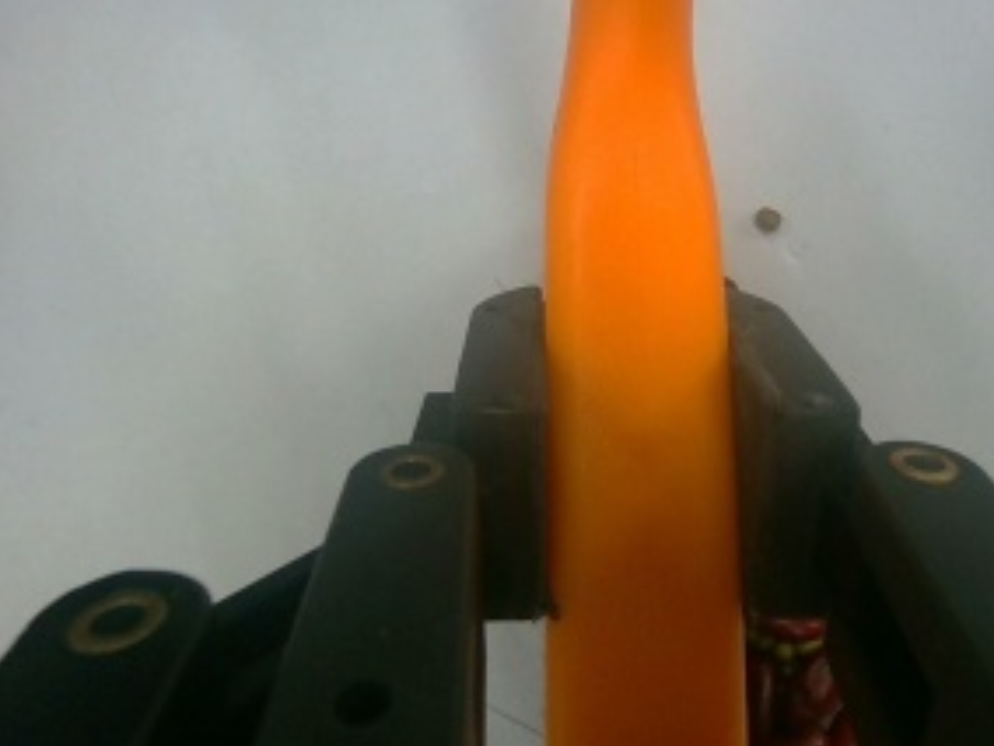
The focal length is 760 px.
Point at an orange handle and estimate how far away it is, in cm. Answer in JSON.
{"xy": [645, 628], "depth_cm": 8.4}
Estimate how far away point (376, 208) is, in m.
0.178
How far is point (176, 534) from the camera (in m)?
0.168
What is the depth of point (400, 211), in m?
0.177
